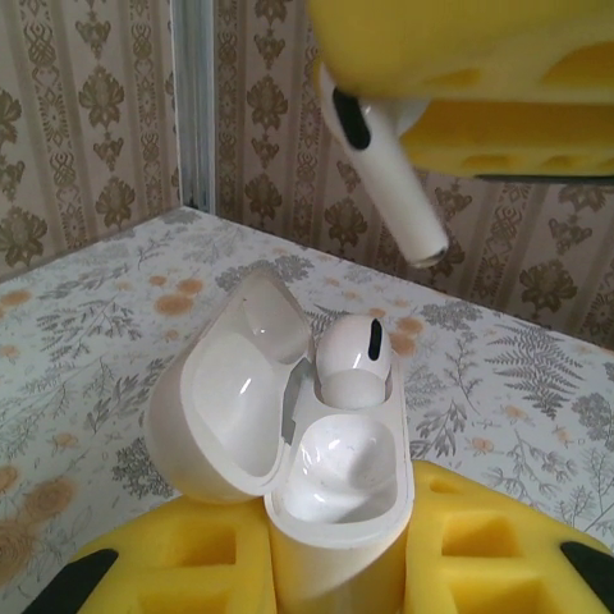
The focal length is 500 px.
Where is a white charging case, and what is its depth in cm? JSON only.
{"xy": [239, 427], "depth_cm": 7.0}
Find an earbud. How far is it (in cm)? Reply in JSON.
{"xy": [353, 357], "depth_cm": 9.3}
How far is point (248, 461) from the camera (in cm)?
6.7
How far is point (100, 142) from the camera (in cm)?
63.2
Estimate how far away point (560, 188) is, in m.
0.557
